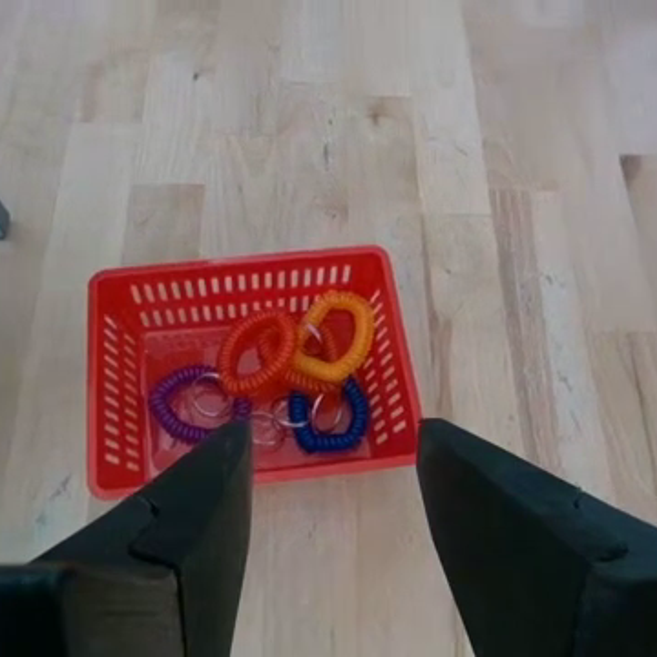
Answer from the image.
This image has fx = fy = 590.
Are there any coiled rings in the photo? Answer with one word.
Yes

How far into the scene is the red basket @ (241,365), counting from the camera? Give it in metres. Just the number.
0.329

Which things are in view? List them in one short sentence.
A red plastic basket, colorful coiled rings with metal key rings, dark gripper fingers and a wooden surface are in view.

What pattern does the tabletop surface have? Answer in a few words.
Wood grain in joined planks

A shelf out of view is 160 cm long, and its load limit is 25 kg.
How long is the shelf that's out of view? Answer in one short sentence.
The shelf is 160 cm long.

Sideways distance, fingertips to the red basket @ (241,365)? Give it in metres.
left: 0.034

